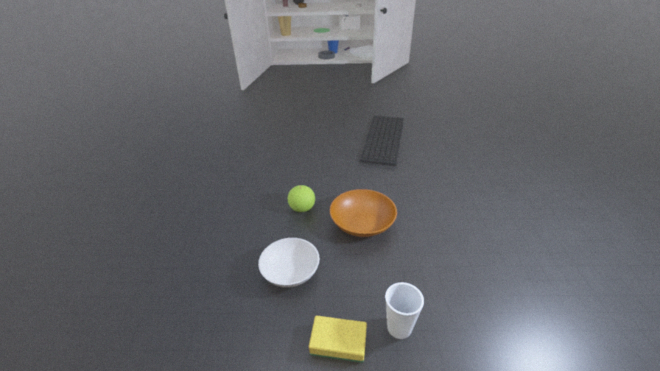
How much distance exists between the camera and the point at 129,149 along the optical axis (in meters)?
1.362

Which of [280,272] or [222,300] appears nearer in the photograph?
[222,300]

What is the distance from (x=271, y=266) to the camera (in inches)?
34.09

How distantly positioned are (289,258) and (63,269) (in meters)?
0.577

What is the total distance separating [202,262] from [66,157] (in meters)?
0.854

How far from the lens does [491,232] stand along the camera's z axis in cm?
95.6

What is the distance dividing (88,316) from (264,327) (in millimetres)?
400

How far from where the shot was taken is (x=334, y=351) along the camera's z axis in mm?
673

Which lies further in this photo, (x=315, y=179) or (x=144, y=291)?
(x=315, y=179)

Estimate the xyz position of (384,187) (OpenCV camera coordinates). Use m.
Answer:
(0.178, 0.006, 1.128)

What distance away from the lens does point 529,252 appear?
35.30 inches

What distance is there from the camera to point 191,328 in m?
0.749

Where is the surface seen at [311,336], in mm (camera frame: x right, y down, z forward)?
(-36, 302, 696)

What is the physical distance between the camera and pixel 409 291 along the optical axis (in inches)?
27.92

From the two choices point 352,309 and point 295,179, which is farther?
point 295,179

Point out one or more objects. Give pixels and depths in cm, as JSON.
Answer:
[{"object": "keyboard", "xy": [383, 140], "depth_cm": 133.1}, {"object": "sponge", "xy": [338, 338], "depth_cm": 69.1}, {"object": "cup", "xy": [403, 303], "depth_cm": 73.2}, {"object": "bowl", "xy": [289, 262], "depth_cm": 88.3}]

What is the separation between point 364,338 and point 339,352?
56 mm

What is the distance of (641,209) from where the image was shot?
3.330 feet
